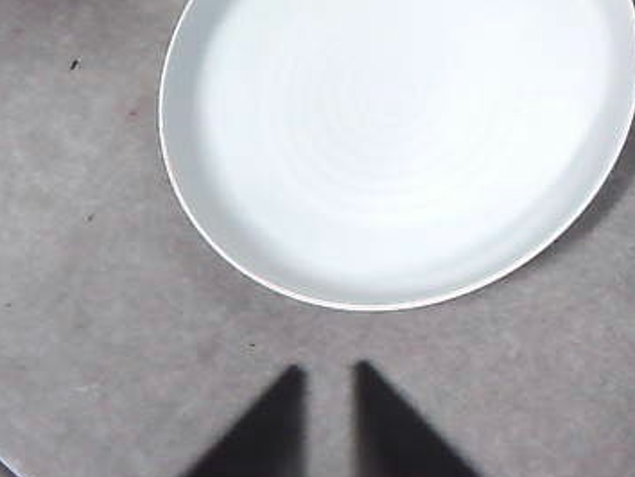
please estimate depth for the plate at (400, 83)
A rough figure will do.

roughly 323 millimetres

Where does the plate sit laterally compared with the fingertips? A rough figure will do.

29 millimetres right

